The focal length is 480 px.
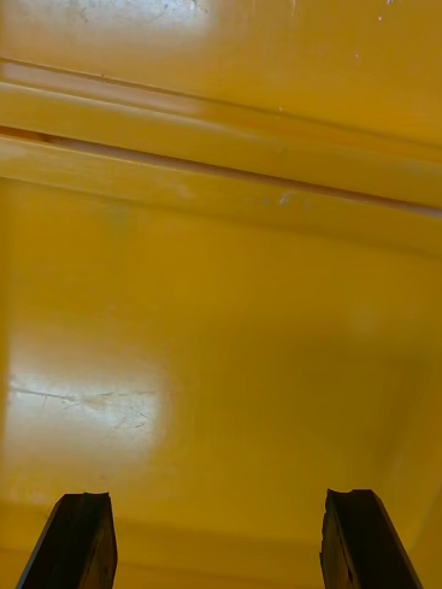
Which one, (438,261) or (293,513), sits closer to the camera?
(438,261)

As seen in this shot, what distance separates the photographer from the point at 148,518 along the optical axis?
31.5cm

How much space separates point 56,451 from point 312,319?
177mm

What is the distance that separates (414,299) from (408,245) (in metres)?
0.09

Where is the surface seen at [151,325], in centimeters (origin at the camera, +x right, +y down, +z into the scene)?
(-3.8, 1.7, 26.0)

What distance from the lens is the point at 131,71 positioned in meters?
0.21

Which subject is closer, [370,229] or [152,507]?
[370,229]

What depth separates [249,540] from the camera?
32.2 centimetres

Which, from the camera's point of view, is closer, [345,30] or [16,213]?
[345,30]

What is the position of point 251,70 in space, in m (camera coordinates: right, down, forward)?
(0.014, -0.101, 0.210)

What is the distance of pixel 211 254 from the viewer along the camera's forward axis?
245mm

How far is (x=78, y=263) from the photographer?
24.6 cm

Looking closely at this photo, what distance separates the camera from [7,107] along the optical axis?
0.16 m

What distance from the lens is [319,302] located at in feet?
0.84

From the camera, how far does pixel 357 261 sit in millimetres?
247

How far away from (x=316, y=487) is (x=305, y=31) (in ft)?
0.85

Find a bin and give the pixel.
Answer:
[234, 330]

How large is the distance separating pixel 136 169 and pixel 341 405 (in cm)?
18.8
